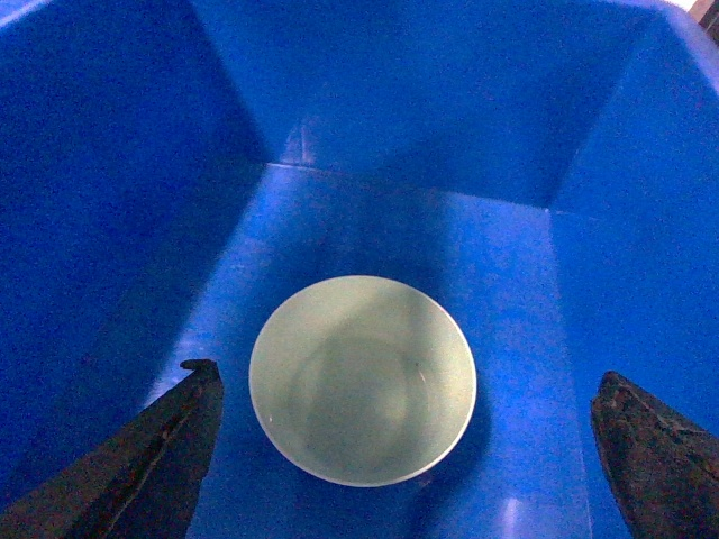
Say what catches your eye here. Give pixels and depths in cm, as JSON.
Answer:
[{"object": "plain pale mint-green bowl", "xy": [362, 381], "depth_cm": 27.9}, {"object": "solid blue crate", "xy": [393, 101], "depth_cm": 35.0}]

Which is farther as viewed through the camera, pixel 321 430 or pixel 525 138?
pixel 525 138

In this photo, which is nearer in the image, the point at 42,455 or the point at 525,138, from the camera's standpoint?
the point at 42,455

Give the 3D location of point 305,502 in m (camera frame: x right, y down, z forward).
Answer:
(-0.033, 0.117, 0.234)

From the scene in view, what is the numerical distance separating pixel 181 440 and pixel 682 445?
8.7 centimetres

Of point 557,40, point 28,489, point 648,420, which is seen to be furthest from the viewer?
point 557,40

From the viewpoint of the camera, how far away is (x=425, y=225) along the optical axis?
0.380 m

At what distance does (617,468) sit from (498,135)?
31.1 cm

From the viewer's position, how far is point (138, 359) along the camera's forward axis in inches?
11.08

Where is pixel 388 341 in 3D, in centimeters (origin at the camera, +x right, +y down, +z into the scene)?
(1.2, 4.1, 29.0)

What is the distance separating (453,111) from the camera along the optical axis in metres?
0.348

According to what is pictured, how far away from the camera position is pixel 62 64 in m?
0.231

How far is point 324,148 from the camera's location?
39.5 centimetres

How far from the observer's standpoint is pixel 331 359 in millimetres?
283

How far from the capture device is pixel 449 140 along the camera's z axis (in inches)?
14.50

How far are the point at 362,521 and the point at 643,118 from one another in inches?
11.07

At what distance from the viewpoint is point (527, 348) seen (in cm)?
31.0

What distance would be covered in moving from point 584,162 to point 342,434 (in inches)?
10.45
